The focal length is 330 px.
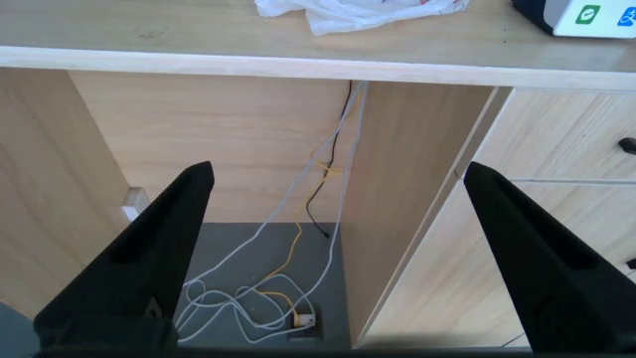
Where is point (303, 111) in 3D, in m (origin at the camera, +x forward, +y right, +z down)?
(0.917, -0.038, -0.199)

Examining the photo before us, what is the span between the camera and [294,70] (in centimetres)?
27.0

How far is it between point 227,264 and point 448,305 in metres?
0.768

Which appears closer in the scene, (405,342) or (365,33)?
(365,33)

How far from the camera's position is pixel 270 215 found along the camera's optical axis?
1.266m

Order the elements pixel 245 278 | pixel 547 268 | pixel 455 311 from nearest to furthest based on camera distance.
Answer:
1. pixel 547 268
2. pixel 455 311
3. pixel 245 278

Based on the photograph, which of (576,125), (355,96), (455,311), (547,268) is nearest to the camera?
(547,268)

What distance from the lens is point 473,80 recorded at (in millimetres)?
283

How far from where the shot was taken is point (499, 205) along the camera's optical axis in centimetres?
10.7

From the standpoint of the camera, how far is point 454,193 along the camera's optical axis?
0.415 metres

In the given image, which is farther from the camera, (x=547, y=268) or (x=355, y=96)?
(x=355, y=96)

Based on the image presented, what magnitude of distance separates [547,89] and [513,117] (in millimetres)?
37

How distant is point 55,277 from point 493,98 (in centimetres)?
97.9

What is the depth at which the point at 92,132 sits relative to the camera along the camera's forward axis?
0.905 metres

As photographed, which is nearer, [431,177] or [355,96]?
[431,177]

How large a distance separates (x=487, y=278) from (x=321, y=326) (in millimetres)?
616

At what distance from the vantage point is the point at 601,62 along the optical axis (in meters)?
0.304

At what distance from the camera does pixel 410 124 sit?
0.558 meters

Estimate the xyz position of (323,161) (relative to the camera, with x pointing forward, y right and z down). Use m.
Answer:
(1.057, 0.020, -0.070)

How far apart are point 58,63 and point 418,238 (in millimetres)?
478

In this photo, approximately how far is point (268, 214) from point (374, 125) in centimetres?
62.6

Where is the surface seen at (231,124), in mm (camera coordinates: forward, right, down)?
(945, -246, -168)

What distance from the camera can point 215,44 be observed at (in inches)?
10.92
